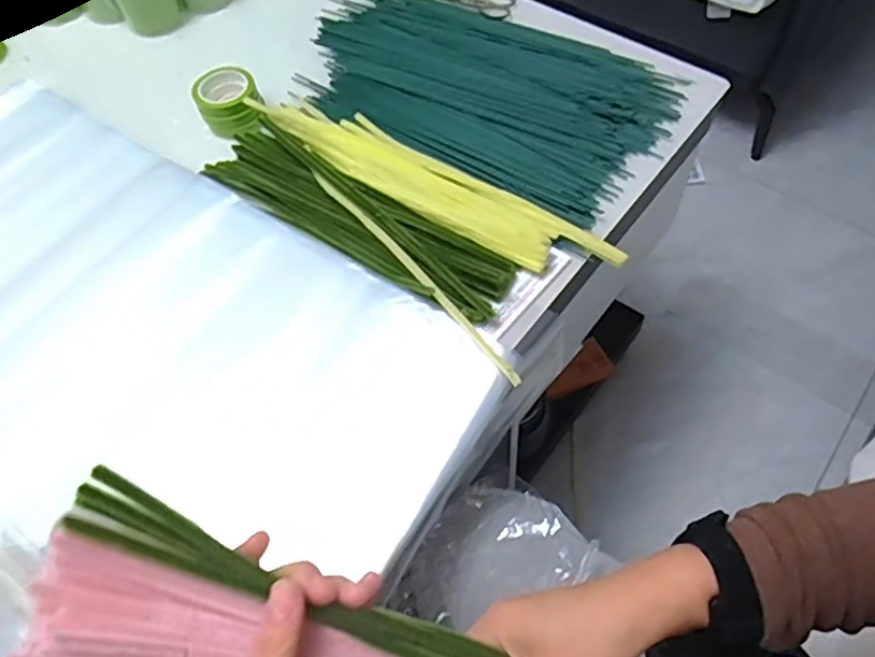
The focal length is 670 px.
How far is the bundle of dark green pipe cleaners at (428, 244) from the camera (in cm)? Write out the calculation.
Endpoints: (232, 146), (500, 301)
Real size ≈ 26.8 cm
Size in the image = √((500 − 232)² + (301 − 146)²) = 310 px
Depth = focal length × real size / size in the image = 670 × 26.8 / 310 = 57.9 cm
